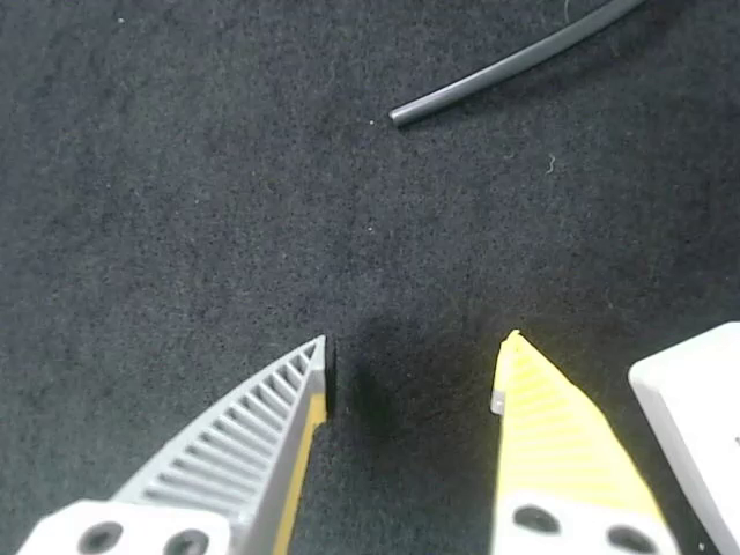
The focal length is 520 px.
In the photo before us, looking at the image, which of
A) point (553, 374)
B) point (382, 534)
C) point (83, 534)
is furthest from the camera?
point (382, 534)

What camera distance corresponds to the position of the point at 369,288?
133 mm

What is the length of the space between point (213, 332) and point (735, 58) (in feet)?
0.477

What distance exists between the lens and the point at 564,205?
128 millimetres

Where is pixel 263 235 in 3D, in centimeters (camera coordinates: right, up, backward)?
(-2.5, 0.9, -13.7)

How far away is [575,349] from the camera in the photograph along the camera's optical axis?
12.6 cm

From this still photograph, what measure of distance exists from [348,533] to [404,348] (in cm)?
4.7

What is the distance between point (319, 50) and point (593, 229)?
0.083 m

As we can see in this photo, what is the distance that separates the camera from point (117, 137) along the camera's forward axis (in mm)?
143

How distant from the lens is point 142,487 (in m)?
0.081

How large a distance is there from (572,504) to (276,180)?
9.9 centimetres

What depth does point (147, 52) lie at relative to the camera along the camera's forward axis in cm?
14.3

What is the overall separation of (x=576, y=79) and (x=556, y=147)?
1.8cm

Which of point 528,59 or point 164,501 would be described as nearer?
point 164,501

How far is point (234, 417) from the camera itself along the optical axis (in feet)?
0.322

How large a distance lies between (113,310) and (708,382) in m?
0.140

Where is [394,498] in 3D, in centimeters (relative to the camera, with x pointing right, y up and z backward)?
(0.9, -5.6, -12.9)

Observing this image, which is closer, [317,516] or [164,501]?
[164,501]

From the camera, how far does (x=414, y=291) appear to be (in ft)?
0.430

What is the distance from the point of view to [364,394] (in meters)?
0.131

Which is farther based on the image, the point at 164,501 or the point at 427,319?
the point at 427,319

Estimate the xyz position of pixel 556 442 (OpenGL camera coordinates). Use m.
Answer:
(0.034, -0.029, -0.089)

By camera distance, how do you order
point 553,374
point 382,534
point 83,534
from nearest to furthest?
point 83,534 → point 553,374 → point 382,534
